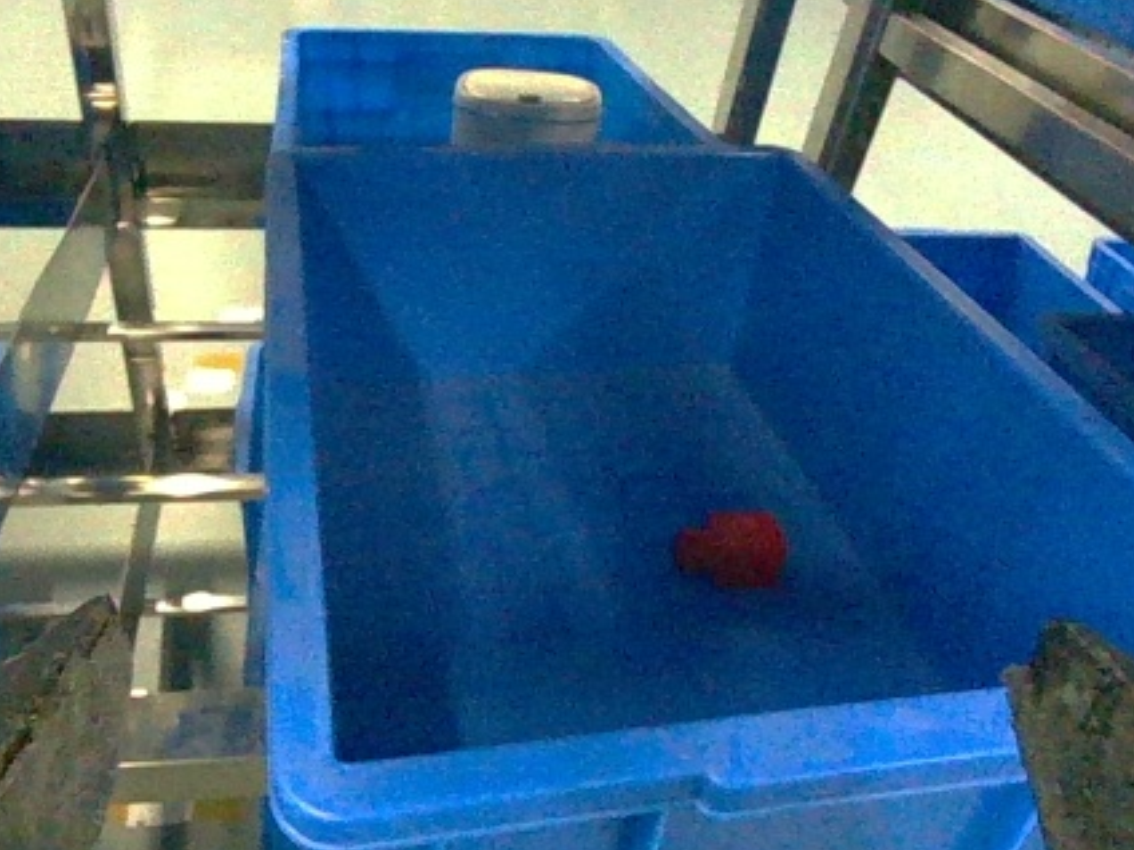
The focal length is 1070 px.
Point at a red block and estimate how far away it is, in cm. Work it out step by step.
Location: (731, 549)
Edge pixels: (675, 550), (787, 550)
Apparent size = 787 - 675 = 112 px
Physical size: about 6.2 cm
Depth = focal length * physical size / apparent size = 1070 * 6.2 / 112 = 59.2 cm
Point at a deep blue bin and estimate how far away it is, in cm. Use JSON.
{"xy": [514, 789], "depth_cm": 28.1}
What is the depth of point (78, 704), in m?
0.09
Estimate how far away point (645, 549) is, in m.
0.63
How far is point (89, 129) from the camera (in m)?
1.07
